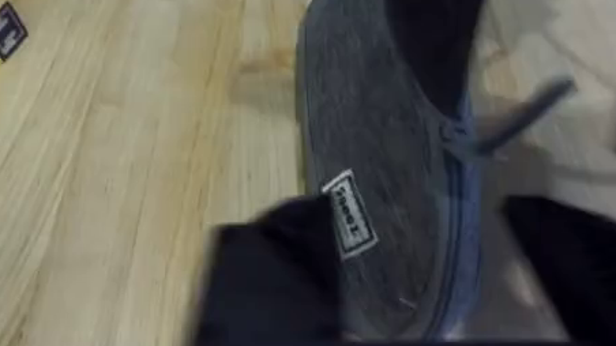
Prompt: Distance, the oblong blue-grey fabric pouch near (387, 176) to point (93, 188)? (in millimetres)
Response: 172 mm

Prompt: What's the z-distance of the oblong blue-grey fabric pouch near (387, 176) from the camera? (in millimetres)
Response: 202 mm

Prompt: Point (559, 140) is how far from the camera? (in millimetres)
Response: 300 mm

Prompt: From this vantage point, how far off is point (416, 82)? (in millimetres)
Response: 193 mm

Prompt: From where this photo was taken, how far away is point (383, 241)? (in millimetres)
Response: 202 mm

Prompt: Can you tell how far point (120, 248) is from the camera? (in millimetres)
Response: 262 mm

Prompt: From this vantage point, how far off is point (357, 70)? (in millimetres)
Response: 229 mm

